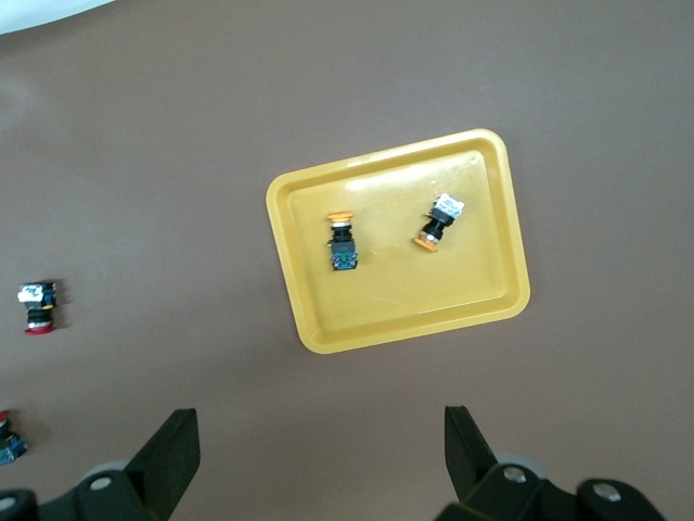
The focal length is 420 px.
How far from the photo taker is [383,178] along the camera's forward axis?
59.6cm

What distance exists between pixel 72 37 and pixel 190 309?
42.8 cm

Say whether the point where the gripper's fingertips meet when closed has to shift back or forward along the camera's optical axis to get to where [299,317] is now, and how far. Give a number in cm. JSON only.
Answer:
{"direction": "forward", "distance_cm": 44.5}

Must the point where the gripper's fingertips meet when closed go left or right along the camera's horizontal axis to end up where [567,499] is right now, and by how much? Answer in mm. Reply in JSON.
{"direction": "right", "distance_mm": 64}

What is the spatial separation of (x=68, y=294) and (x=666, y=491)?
96.7 centimetres

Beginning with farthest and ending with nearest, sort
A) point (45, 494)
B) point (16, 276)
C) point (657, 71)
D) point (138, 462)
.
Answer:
point (45, 494) → point (16, 276) → point (657, 71) → point (138, 462)

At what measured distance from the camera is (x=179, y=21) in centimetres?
58.4

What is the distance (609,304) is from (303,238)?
452 mm

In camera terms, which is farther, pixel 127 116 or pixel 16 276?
pixel 16 276

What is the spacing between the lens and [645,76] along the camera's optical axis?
55.2 centimetres

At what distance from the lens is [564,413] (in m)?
0.625

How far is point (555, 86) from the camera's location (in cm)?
56.2

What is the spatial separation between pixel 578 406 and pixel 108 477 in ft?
2.212

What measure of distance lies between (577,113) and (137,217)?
0.646 m

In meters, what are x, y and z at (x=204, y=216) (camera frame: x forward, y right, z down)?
(0.622, -0.215, -0.068)

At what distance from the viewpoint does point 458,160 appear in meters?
0.585

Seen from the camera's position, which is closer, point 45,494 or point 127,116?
point 127,116

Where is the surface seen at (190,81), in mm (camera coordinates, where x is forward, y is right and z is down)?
(595, -227, -257)

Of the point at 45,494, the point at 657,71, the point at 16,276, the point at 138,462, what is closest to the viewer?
the point at 138,462

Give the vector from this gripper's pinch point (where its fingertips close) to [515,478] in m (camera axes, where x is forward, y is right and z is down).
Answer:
(-0.062, 0.052, -0.007)

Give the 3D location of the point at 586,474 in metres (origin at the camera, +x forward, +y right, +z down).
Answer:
(0.636, 0.362, 0.326)

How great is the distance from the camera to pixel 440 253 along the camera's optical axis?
60.6 centimetres

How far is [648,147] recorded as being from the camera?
56.4cm

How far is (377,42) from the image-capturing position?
1.869 feet

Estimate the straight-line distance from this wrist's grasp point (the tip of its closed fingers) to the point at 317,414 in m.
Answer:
0.522

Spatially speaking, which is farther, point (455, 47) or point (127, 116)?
point (127, 116)

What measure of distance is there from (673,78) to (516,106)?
0.204 meters
